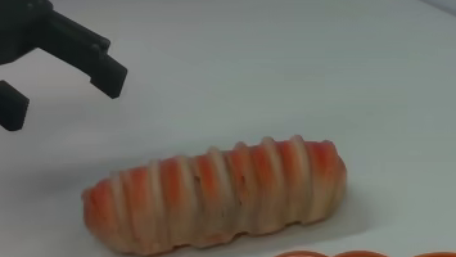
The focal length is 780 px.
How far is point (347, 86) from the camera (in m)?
0.614
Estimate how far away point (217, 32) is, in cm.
73.4
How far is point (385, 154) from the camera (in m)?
0.513
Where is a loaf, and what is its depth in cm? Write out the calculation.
Position in the image: (152, 208)
Edge pixels: (85, 224), (345, 168)
Size in the image = √((345 − 85)² + (224 − 168)²) = 266 px
Real size ≈ 14.4 cm
Depth = focal length × real size ÷ size in the image = 780 × 14.4 ÷ 266 = 42.2 cm
